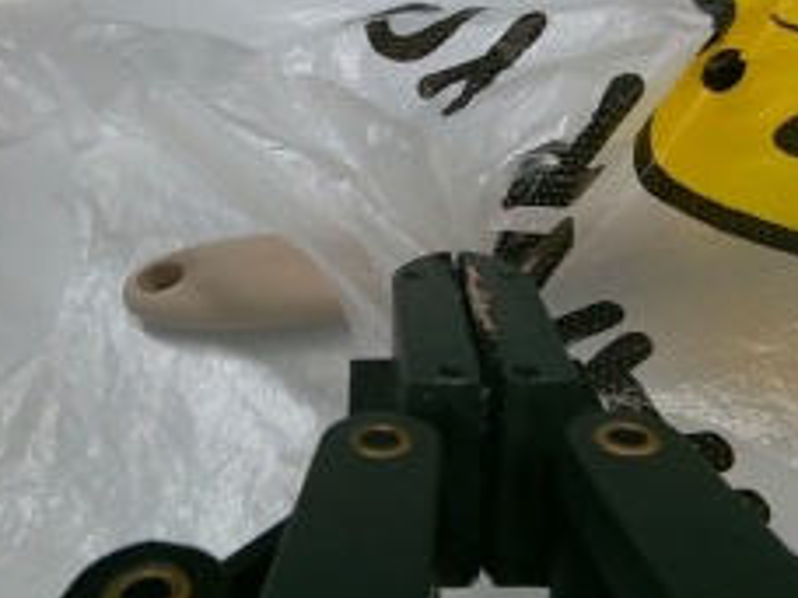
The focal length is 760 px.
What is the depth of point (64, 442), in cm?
17.4
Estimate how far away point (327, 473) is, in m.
0.07
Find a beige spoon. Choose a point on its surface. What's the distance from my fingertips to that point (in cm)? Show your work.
Where the fingertips would meet: at (440, 320), depth ≈ 11.2 cm
Beige spoon: at (239, 285), depth ≈ 17.0 cm
Ahead = object depth - fingertip depth = 17.0 - 11.2 = 5.8 cm
Right of the fingertips ≈ -4.0 cm
Down from the fingertips ≈ -0.5 cm
Straight-line distance = √(ahead² + right² + down²) = √(5.8² + (-4.0)² + (-0.5)²) = 7.1 cm
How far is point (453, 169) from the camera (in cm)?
14.0
